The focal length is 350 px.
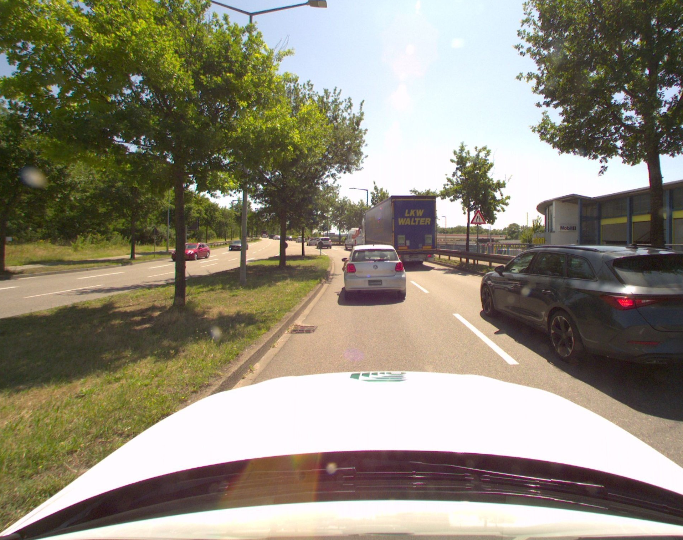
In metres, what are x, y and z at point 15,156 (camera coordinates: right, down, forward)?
(-17.60, -6.19, 20.23)

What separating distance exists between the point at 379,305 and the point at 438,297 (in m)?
1.81

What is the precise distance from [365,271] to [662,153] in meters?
7.07

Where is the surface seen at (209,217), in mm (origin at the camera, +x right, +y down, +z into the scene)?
(-18680, -7634, 51255)

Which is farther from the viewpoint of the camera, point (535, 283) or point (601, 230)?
point (601, 230)

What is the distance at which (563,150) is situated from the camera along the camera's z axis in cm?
868

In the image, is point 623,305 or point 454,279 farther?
point 454,279

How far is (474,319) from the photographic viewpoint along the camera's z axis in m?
6.48

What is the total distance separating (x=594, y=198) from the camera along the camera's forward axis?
26.1 m

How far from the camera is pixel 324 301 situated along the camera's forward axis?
29.7 ft

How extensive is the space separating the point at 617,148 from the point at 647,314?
7.06 m

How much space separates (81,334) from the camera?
6078mm

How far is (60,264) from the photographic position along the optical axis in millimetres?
25808

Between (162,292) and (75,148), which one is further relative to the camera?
(162,292)

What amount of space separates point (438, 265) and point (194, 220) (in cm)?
3164

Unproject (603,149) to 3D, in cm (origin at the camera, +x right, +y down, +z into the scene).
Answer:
(692, -311, 825)

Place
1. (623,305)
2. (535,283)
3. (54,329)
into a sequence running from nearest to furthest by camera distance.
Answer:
(623,305)
(535,283)
(54,329)

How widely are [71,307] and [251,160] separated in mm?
5233

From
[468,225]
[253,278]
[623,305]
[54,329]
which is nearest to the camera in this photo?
[623,305]

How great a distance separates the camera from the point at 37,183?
1873 centimetres

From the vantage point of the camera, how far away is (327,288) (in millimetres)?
11725

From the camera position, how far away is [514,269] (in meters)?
5.69

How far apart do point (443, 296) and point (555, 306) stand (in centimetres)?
488
